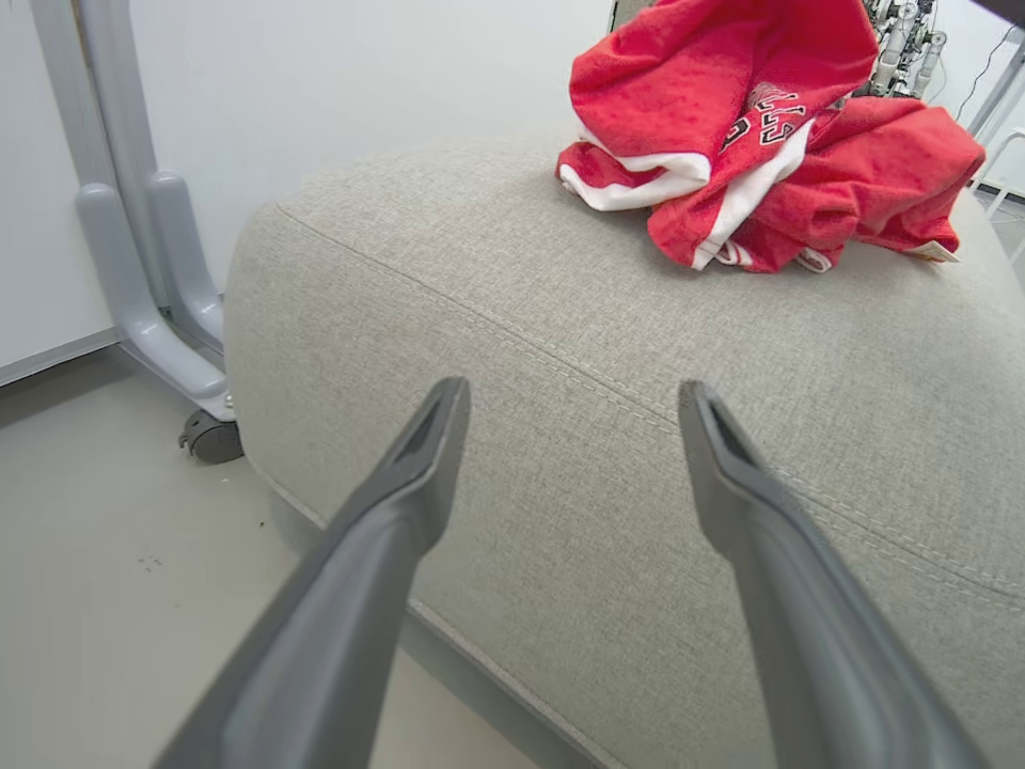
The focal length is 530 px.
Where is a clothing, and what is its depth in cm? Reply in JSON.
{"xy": [712, 87], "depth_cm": 27.9}
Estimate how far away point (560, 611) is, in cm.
25.9
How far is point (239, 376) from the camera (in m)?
0.364
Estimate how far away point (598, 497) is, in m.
0.232
